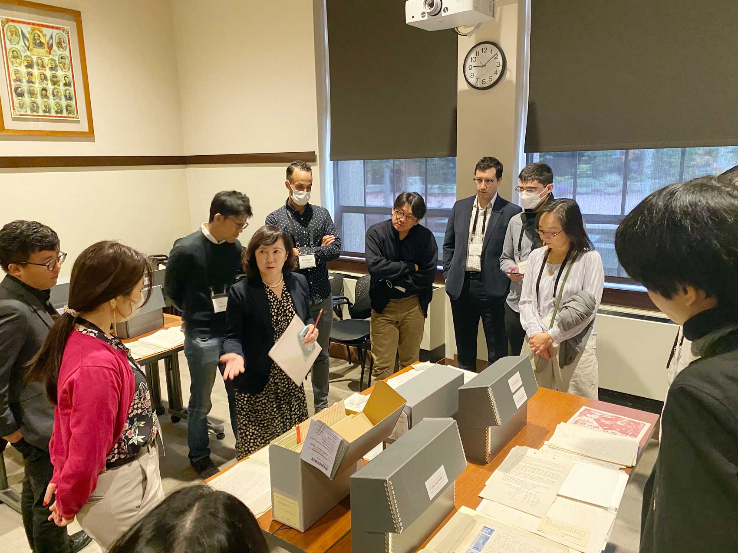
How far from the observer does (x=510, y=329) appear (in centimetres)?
327

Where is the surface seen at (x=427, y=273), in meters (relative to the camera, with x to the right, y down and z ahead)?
(0.38, -0.02, 3.22)

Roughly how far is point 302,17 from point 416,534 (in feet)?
14.2

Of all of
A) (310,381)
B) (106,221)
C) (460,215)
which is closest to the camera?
(460,215)

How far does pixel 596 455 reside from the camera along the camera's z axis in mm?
1663

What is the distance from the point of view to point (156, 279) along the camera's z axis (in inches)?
173

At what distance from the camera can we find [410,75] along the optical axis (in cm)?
403

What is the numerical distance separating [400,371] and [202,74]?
4311mm

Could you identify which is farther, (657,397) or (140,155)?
(140,155)

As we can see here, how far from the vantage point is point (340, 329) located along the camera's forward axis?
12.8 ft

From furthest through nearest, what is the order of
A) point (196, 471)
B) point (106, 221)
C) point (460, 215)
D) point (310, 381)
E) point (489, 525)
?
point (106, 221) > point (310, 381) > point (460, 215) > point (196, 471) > point (489, 525)

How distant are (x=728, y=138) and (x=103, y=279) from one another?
3.34 meters

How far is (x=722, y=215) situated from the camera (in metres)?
0.81

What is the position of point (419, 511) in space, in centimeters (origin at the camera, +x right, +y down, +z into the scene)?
(12, 55, 118)

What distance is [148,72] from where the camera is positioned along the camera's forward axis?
5.17 m

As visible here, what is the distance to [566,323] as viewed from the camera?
7.50ft

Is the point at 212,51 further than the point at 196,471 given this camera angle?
Yes

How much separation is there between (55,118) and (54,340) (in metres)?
3.98

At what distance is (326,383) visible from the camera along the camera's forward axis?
3.31 meters

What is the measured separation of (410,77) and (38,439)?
11.4 feet

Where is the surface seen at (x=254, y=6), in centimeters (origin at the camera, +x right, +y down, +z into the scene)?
(-107, -252, 467)

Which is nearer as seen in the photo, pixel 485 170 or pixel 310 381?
pixel 485 170

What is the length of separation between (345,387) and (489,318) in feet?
4.29
